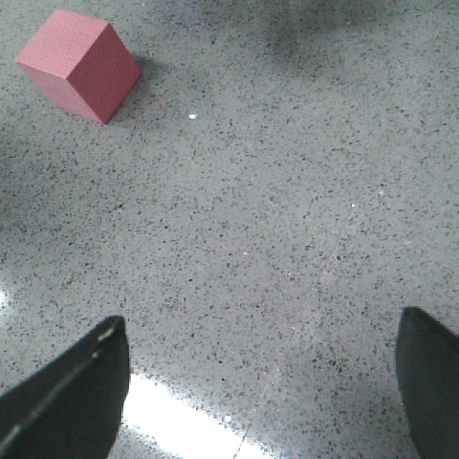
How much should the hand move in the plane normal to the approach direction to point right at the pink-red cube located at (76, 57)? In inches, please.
left by 5.7 in, then up by 2.3 in

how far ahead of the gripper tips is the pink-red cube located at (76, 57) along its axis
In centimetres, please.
roughly 28.2 cm

